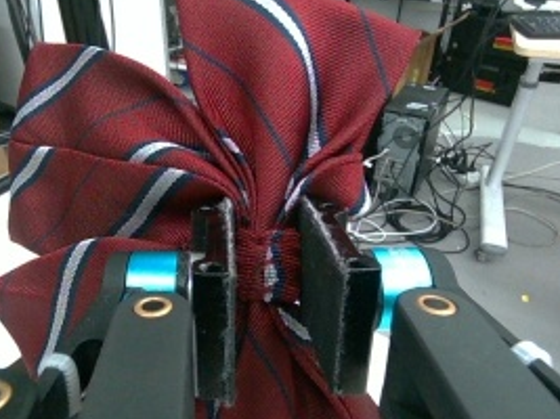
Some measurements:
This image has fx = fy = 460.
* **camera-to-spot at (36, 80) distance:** 114mm
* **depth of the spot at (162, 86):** 106mm
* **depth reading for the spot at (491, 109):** 2501mm
